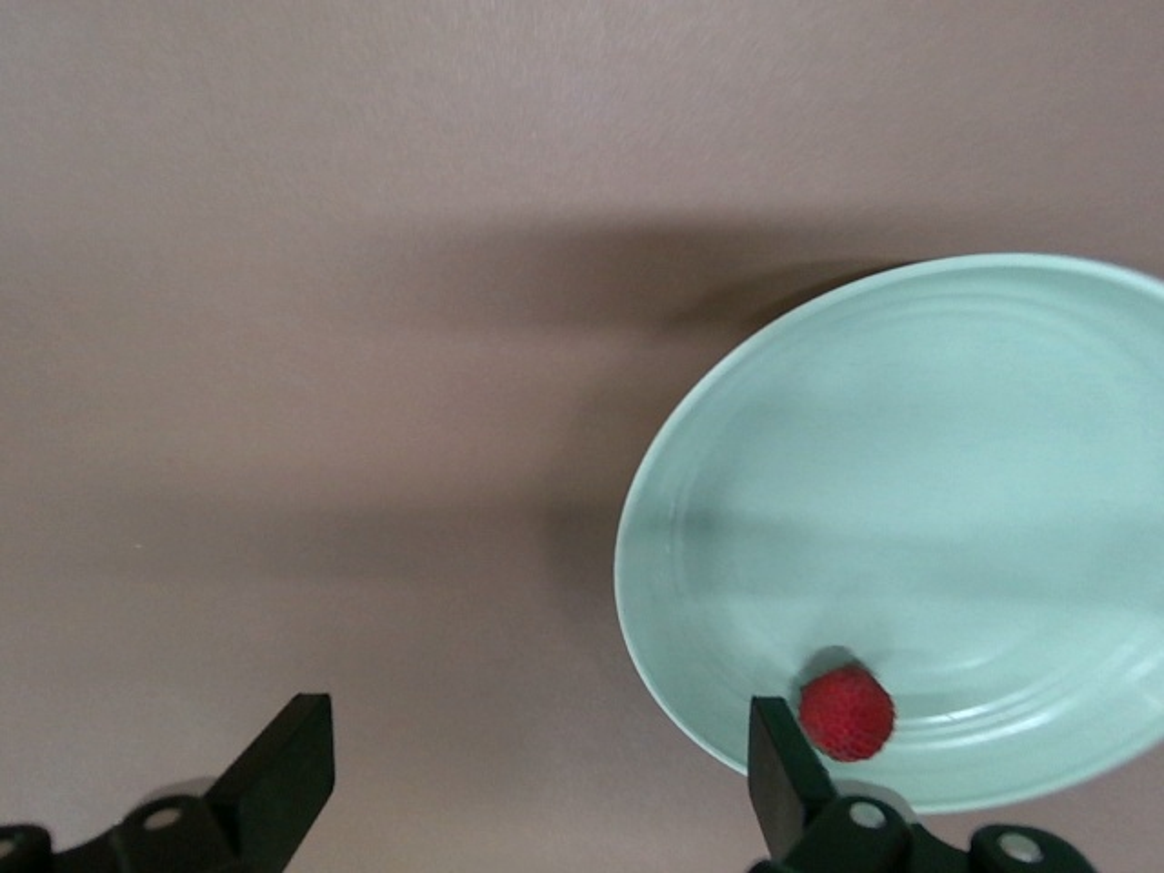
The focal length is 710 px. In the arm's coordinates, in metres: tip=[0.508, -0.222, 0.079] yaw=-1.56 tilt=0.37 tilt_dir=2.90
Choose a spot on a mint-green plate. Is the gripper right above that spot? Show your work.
Mint-green plate: pixel (912, 481)
Spot straight below the gripper: (581, 515)
Error right in the image ≈ 0.106 m
Error up in the image ≈ 0.018 m
Image right, in the arm's axes = (cos(yaw), sin(yaw)) = (cos(-1.56), sin(-1.56)) = (0.011, -1.000)
Image up, in the arm's axes = (-sin(yaw), cos(yaw)) = (1.000, 0.011)
Move = error right × image right + error up × image up = 0.106 × (0.011, -1.000) + 0.018 × (1.000, 0.011) = (0.019, -0.106) m
Goal = tip + move = (0.508, -0.222) + (0.019, -0.106) = (0.527, -0.328) m
Length of the move = √(0.019² + (-0.106)²) = 0.108 m
Lined up (within 0.02 m)? 0.108 ≥ 0.02, so no
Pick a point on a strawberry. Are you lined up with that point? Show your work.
Strawberry: pixel (846, 708)
Spot straight below the gripper: (581, 515)
Error right in the image ≈ 0.091 m
Error up in the image ≈ -0.059 m
Image right, in the arm's axes = (cos(yaw), sin(yaw)) = (cos(-1.56), sin(-1.56)) = (0.011, -1.000)
Image up, in the arm's axes = (-sin(yaw), cos(yaw)) = (1.000, 0.011)
Move = error right × image right + error up × image up = 0.091 × (0.011, -1.000) + (-0.059) × (1.000, 0.011) = (-0.058, -0.092) m
Goal = tip + move = (0.508, -0.222) + (-0.058, -0.092) = (0.450, -0.314) m
Length of the move = √((-0.058)² + (-0.092)²) = 0.109 m
Lined up (within 0.02 m)? 0.109 ≥ 0.02, so no
